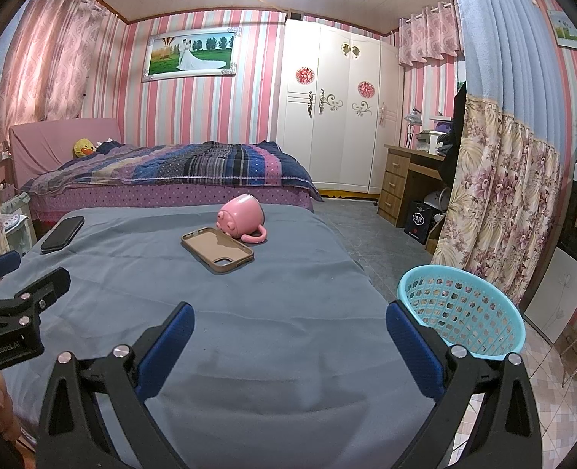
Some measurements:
Is point (172,371) at a shallower depth than point (343,172)? (yes/no)

Yes

farther from camera: point (246,115) or point (166,359)?

Point (246,115)

Tell me the distance from the viewpoint to point (351,196). I need it in m.

2.79 meters

What's the depth of point (254,36) in this frame (m)?

2.26 meters

I'd like to know the distance between point (246,115) and point (166,359). I need it in m.

3.17 meters

Quick check: how far is point (172,371) from point (351,196) (m)?

2.82 meters

